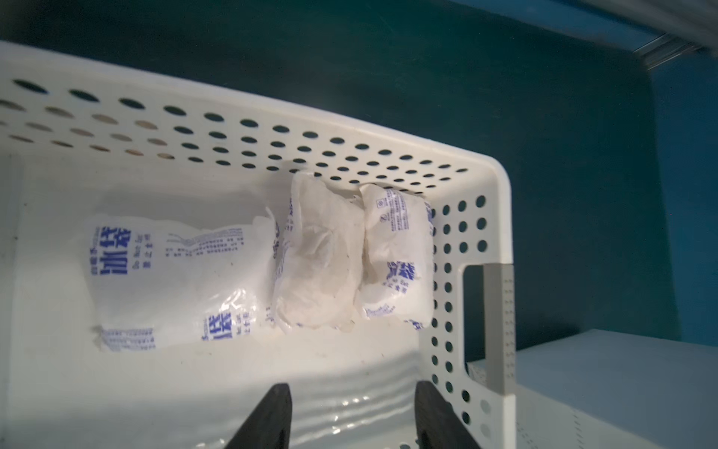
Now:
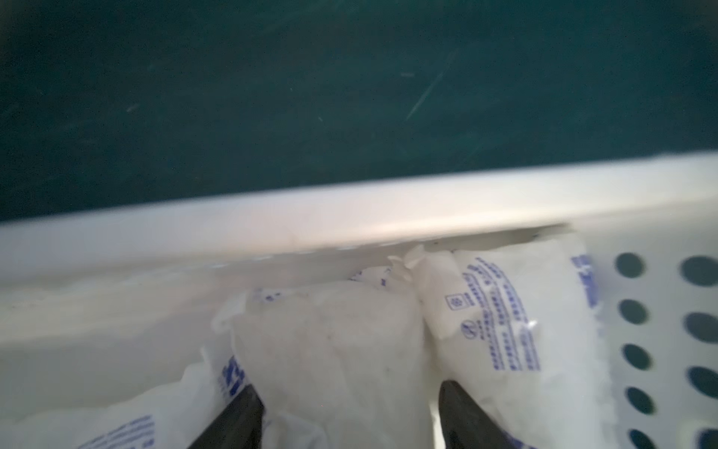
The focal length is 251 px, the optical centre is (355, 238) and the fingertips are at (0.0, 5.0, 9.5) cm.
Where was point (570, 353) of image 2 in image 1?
[422, 226]
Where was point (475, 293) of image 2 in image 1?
[389, 198]
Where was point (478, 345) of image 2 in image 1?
[386, 223]
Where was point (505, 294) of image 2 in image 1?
[400, 199]
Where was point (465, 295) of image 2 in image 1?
[384, 199]
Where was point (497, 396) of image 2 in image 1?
[392, 242]
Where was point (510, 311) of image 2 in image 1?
[401, 206]
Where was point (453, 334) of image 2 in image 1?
[376, 222]
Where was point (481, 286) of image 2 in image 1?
[392, 195]
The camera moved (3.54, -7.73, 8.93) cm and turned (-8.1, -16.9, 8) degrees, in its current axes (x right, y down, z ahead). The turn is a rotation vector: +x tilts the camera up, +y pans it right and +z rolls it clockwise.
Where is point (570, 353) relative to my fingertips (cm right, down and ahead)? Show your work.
In image 1: (422, 226)
Lens distortion: small
Corrected for the turn = (422, 226) rotated by (8.1, 16.9, -8) degrees = (508, 169)
Disparity in y = 169 - 353 = -184 px
Pixels from centre = 169 - 238 = -69 px
Depth = (focal length * move down - pixels from centre * move ahead) / disparity = (251 * (-7.73) - (-69) * 8.93) / (-184) = (-1940.23 - (-616.17)) / (-184) = -1324.06 / (-184) = 7.2 cm
Right of the camera ≈ 6.2 cm
Down from the camera ≈ 3.1 cm
Offset = (right, down, depth) - fingertips = (6.2, 3.1, 7.2) - (0.0, 5.0, 9.5) = (6.2, -1.9, -2.3) cm
Between the fingers? no
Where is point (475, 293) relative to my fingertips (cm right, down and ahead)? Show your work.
In image 1: (389, 198)
Lens distortion: small
Corrected for the turn = (389, 198) rotated by (8.1, 16.9, -8) degrees = (463, 144)
Disparity in y = 144 - 293 = -149 px
Pixels from centre = 144 - 238 = -94 px
Depth = (focal length * move down - pixels from centre * move ahead) / disparity = (251 * (-7.73) - (-94) * 8.93) / (-149) = (-1940.23 - (-839.42)) / (-149) = -1100.81 / (-149) = 7.4 cm
Right of the camera = (x - centre x) * depth / focal length = (475 - 355) * 7.4 / 251 = 3.5 cm
Down from the camera = (y - centre y) * depth / focal length = (293 - 238) * 7.4 / 251 = 1.6 cm
Offset = (right, down, depth) - fingertips = (3.5, 1.6, 7.4) - (0.0, 5.0, 9.5) = (3.5, -3.4, -2.1) cm
Between the fingers? no
